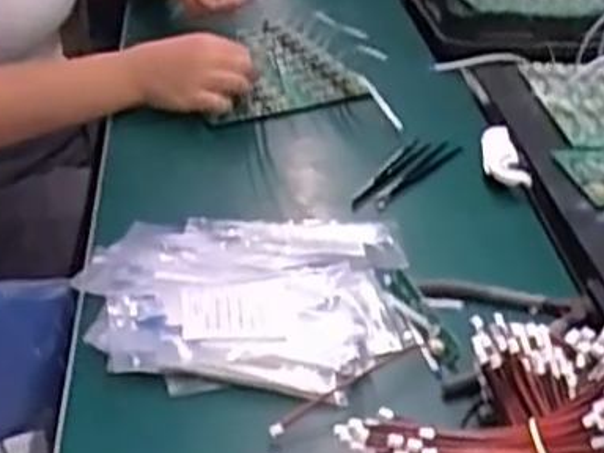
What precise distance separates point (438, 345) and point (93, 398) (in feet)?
0.70

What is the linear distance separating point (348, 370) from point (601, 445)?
172 millimetres

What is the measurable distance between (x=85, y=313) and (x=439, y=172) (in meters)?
0.32

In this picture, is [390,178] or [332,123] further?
[332,123]

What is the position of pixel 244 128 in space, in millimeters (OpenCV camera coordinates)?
(-49, -84, 854)

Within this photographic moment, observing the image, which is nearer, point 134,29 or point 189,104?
point 189,104

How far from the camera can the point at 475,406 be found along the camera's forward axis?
22.83 inches

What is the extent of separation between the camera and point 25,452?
948 mm

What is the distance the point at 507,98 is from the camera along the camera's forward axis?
872 millimetres

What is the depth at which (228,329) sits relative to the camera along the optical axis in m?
0.60

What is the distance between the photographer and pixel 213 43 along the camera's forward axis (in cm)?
85.1

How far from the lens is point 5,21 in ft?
3.15

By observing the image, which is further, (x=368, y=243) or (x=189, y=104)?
(x=189, y=104)

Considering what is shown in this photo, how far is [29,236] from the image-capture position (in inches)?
37.97

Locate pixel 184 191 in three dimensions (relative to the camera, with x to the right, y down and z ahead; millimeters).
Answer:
(-95, -29, 813)

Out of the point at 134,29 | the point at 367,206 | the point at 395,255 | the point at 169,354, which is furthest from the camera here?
the point at 134,29

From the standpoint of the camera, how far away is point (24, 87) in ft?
2.92

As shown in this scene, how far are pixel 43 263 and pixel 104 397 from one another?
0.42 m

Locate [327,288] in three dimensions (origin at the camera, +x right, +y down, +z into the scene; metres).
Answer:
(0.017, 0.040, 0.634)

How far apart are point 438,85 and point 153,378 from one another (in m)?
0.42

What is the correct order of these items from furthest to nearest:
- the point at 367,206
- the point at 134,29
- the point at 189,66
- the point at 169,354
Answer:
the point at 134,29 > the point at 189,66 > the point at 367,206 > the point at 169,354

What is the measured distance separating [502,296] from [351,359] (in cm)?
12.9

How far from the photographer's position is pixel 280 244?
0.70 metres
